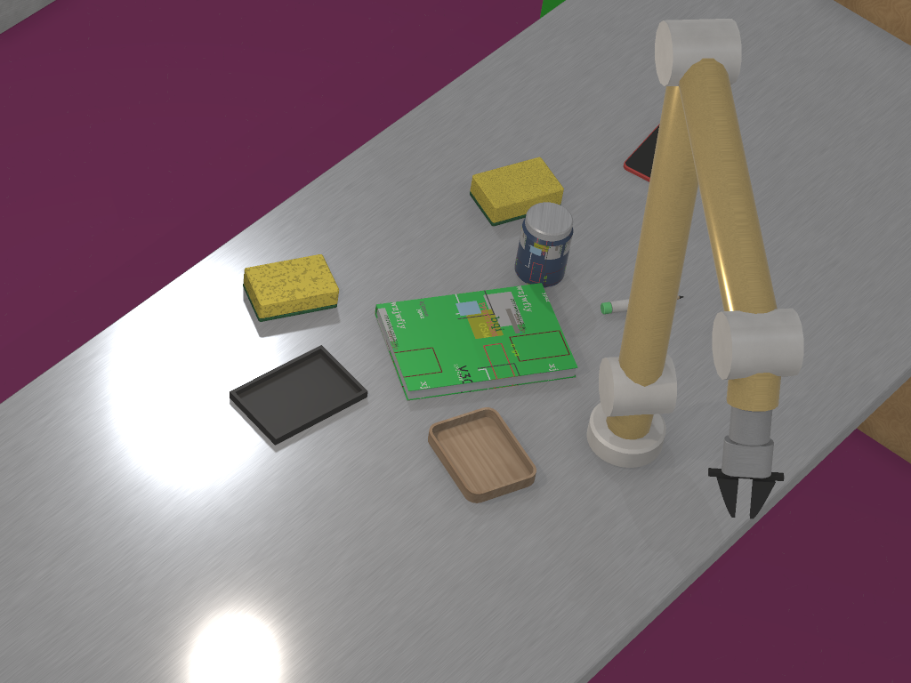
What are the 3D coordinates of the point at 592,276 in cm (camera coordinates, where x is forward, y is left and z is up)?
(403.4, -18.9, 9.1)

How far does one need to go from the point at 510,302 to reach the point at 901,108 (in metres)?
0.780

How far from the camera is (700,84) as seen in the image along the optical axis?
3.371 meters

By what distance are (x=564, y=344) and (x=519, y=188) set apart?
11.27 inches

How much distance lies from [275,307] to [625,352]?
0.499 meters

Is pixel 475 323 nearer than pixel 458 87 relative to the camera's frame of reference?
Yes

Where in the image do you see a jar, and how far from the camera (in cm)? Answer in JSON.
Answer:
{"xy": [544, 245], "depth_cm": 394.1}

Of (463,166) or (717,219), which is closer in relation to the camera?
(717,219)

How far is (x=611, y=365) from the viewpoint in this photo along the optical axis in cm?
371.7

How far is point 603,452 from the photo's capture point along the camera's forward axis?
3.785 m

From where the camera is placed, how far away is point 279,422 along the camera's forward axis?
3.774m

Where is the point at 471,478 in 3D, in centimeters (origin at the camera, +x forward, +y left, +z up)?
(374.6, -2.1, -17.7)

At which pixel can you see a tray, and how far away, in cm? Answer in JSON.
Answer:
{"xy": [481, 454], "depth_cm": 377.7}

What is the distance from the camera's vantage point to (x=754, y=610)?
15.384ft

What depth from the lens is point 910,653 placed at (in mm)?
4666

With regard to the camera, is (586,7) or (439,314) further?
(586,7)

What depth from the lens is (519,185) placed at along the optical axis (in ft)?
13.411

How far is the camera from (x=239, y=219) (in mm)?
5169

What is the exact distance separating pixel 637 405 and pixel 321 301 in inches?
18.69
